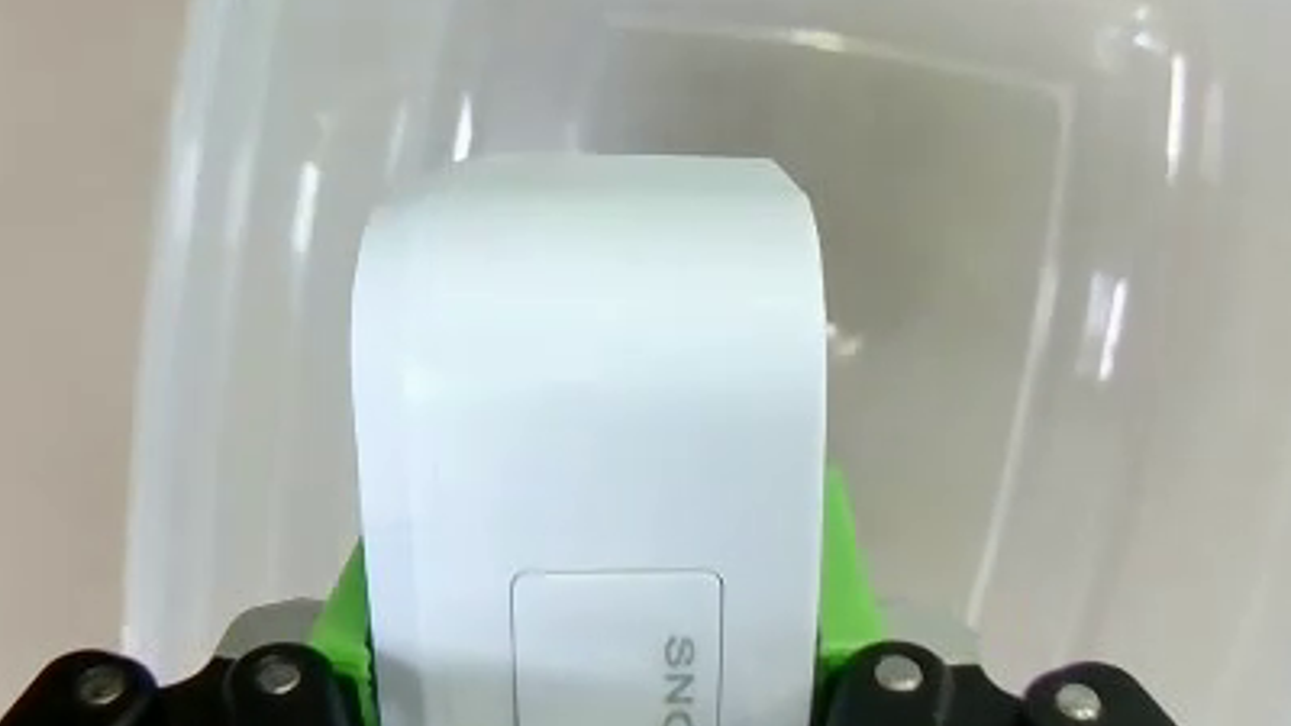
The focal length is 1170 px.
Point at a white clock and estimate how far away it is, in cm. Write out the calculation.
Position in the image: (585, 469)
Opposite edges: (366, 540), (821, 540)
Apparent span = 821 − 366 = 455 px
Actual span ≈ 4.3 cm
Depth = focal length × actual span ÷ apparent span = 1170 × 4.3 ÷ 455 = 11.1 cm
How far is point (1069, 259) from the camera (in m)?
0.251
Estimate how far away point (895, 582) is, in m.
0.264
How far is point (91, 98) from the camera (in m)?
0.281
